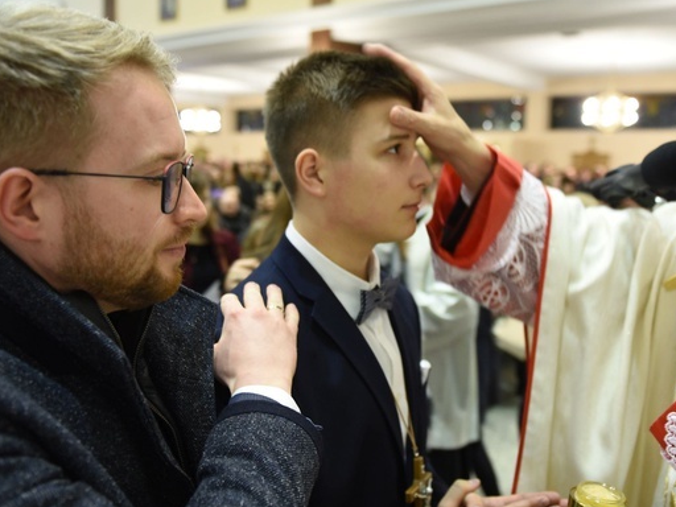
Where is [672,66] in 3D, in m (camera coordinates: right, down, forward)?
(6.10, -3.41, 12.40)

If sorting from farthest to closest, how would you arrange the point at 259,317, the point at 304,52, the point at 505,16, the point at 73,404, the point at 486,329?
1. the point at 304,52
2. the point at 505,16
3. the point at 486,329
4. the point at 259,317
5. the point at 73,404

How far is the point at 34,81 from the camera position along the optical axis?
36.8 inches

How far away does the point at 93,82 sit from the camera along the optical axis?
981 millimetres

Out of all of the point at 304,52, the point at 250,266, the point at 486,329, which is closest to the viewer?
the point at 250,266

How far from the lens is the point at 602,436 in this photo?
1.52 metres

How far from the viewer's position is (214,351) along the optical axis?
1266 mm

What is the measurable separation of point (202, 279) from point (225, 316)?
2.83 meters

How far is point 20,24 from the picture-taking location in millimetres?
964

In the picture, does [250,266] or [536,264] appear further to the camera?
[250,266]

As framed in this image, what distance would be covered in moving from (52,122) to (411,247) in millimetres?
2587

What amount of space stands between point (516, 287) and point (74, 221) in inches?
42.0

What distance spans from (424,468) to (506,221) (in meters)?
0.60

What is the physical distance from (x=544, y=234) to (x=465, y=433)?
2.04m

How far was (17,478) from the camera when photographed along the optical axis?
2.46 feet

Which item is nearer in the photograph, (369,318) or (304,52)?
(369,318)

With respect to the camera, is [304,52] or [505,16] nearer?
[505,16]

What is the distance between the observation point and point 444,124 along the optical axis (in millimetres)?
1593

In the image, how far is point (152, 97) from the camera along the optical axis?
104cm

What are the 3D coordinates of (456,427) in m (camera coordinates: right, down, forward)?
(0.59, 0.86, 3.42)

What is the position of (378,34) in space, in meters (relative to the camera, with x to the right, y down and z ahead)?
(0.49, -2.62, 8.41)

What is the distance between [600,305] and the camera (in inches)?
61.9

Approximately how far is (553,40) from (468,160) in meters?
9.38
